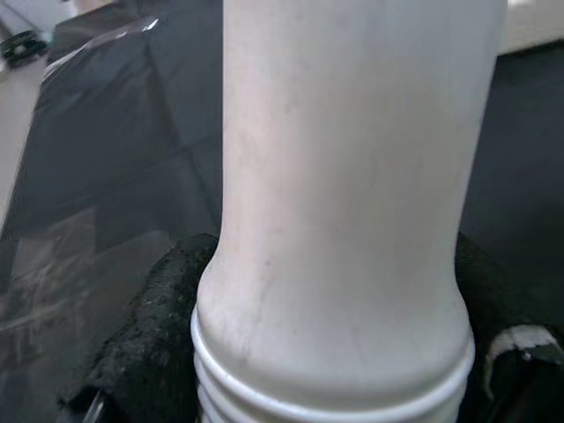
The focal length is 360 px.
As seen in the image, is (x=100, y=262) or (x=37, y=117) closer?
(x=100, y=262)

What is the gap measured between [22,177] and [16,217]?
0.159 feet

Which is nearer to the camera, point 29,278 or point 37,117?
point 29,278

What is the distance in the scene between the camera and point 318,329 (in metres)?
0.052

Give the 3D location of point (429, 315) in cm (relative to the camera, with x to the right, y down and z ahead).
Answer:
(2.3, 1.6, 5.5)

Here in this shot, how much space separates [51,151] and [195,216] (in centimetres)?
17.7

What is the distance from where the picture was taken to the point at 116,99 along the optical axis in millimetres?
322

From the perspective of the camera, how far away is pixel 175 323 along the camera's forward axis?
60 mm

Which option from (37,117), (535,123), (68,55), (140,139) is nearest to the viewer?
(535,123)

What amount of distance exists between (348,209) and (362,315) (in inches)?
0.63

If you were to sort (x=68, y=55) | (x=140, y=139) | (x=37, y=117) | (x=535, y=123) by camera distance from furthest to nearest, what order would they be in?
(x=68, y=55) → (x=37, y=117) → (x=140, y=139) → (x=535, y=123)

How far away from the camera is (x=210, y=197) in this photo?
0.665ft

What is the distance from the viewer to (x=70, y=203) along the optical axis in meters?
0.236

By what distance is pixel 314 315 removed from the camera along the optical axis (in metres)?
0.052

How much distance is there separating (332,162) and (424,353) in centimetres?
3.2

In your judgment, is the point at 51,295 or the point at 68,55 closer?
the point at 51,295

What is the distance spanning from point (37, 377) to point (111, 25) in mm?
472

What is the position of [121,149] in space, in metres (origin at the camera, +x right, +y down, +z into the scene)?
(-0.120, -0.045, 0.262)

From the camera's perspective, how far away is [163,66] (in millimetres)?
342

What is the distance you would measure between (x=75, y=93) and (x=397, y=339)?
1.306 feet

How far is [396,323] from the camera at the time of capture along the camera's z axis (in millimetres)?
53

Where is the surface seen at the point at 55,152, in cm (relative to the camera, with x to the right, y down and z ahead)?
(-18.3, -4.7, 28.6)

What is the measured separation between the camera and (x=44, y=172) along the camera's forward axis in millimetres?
271
